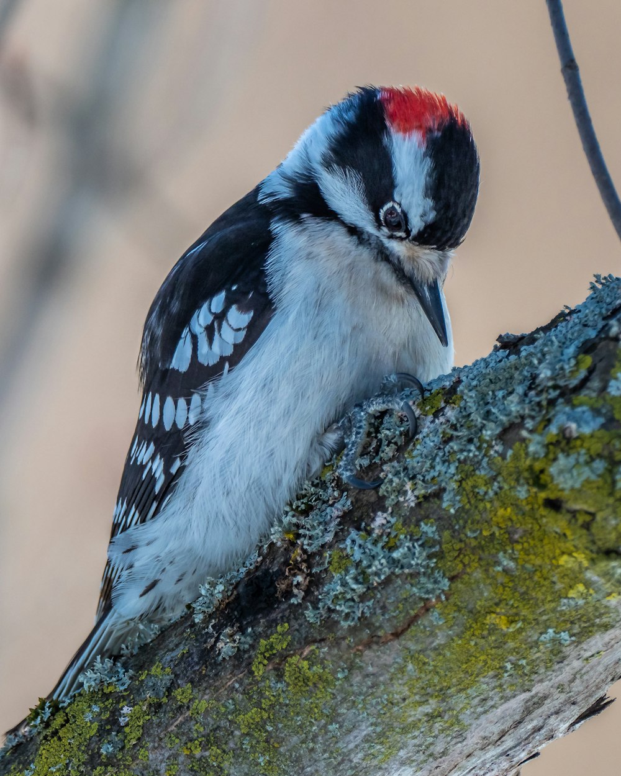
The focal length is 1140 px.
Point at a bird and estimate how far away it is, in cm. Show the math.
Pixel: (282, 342)
Edges: (58, 696), (440, 95)
Apparent span = sqrt((440 - 58)^2 + (696 - 95)^2) = 712 px
Actual span ≈ 14.5 cm
Depth = focal length * actual span / apparent span = 1140 * 14.5 / 712 = 23.2 cm
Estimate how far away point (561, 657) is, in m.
0.17
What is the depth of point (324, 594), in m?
0.19
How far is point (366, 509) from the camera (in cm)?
18.7
